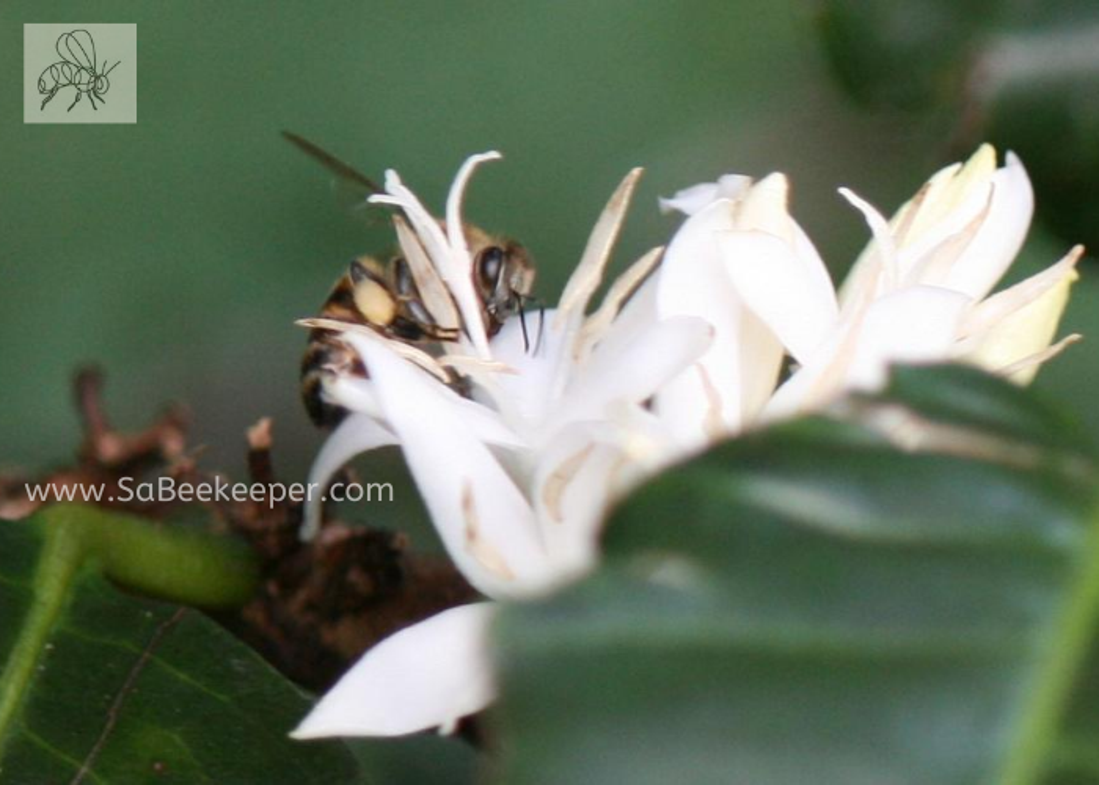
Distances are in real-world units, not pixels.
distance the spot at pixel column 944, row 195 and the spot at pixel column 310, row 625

2 inches

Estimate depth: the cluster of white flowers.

4 inches

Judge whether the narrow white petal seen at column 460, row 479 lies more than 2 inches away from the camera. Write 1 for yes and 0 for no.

1

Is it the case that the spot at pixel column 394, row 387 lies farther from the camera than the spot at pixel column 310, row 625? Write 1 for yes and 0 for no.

0

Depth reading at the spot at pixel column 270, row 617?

5 inches

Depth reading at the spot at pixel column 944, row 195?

5 inches

